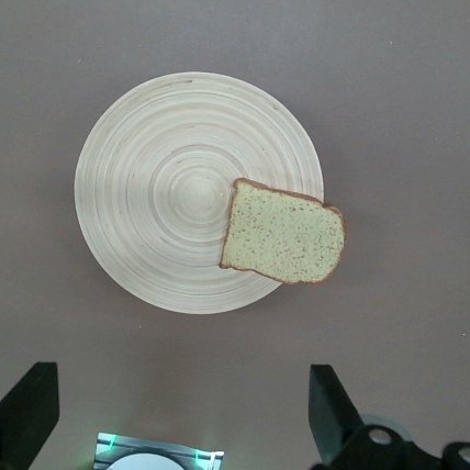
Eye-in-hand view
> How far are the fingers' ends from the bread at <283, 236>? [centimetres] No need to be exact.
The bread at <283, 236> is located 37 cm from the end effector's fingertips.
> The plate at <164, 156> sideways from the fingers: how far? [centimetres] No need to be exact.
To line the gripper up with the plate at <164, 156>, it needs to move 5 cm to the left.
> Along the approach vector, what's the offset from the TCP to the plate at <164, 156>? [centimetres] No need to be exact.
Only counting the approach direction, the plate at <164, 156> is forward of the fingertip plane by 38 cm.
> you need to point at the plate at <164, 156> - up or down in your camera picture?
The gripper, to aim squarely at the plate at <164, 156>, must move in the image up.
